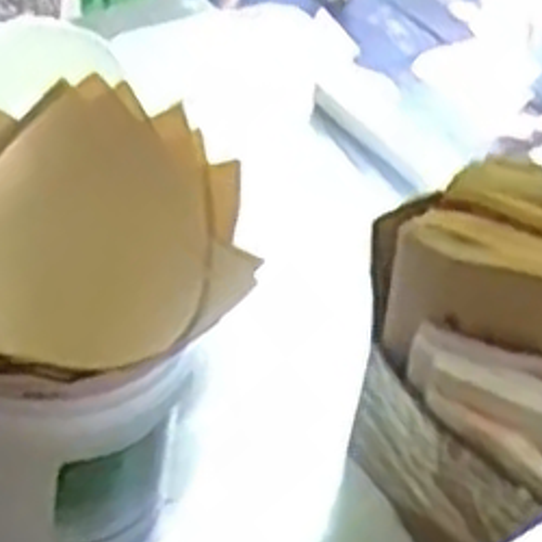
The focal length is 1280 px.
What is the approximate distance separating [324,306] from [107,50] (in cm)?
29.5

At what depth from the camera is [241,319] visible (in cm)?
108.2

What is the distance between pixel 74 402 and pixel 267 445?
1.339 feet

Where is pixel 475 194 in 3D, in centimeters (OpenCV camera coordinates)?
(11.7, -4.4, 74.0)

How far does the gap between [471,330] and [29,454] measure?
256 mm

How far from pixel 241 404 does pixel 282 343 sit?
0.077 metres

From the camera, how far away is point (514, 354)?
72.1cm

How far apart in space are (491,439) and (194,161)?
0.230 m

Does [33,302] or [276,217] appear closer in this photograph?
[33,302]

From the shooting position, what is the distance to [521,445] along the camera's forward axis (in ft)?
2.353

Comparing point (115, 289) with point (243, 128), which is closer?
point (115, 289)

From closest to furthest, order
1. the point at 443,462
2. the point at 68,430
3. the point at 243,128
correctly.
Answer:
the point at 68,430 < the point at 443,462 < the point at 243,128

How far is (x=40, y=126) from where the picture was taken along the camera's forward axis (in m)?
0.733

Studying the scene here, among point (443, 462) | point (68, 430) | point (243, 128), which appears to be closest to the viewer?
point (68, 430)

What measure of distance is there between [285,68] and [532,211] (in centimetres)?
44.2

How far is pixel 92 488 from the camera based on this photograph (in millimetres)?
735

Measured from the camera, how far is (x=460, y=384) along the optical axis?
729mm

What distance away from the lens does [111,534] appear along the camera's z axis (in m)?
0.771

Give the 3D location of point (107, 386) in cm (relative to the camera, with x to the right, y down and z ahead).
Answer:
(-8.5, 6.0, 66.3)

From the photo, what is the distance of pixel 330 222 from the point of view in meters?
1.158

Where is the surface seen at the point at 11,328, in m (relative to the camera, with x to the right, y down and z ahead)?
(-0.146, 0.032, 0.718)

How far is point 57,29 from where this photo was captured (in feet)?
3.457

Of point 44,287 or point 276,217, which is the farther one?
point 276,217
